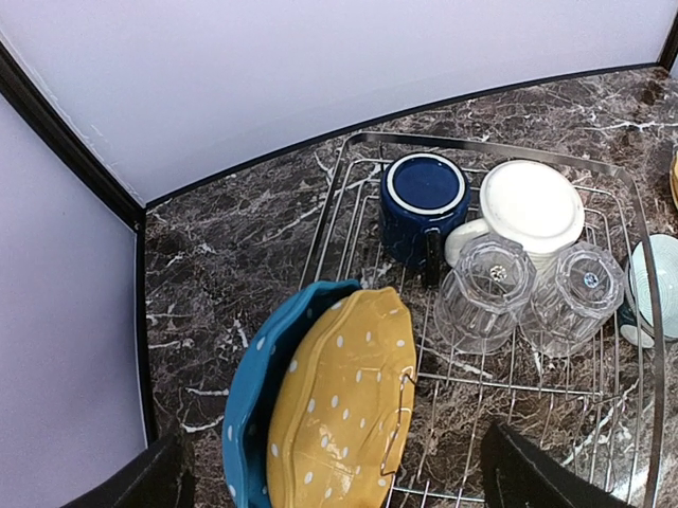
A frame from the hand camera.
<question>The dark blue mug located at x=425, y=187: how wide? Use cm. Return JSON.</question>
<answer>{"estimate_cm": 6.7}</answer>
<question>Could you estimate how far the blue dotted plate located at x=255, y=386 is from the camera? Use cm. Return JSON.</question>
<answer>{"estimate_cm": 16.4}</answer>
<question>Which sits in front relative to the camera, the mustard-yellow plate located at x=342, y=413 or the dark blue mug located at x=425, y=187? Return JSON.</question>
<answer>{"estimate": "mustard-yellow plate"}</answer>
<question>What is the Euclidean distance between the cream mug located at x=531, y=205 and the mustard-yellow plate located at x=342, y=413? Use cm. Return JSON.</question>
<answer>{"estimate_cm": 22.8}</answer>
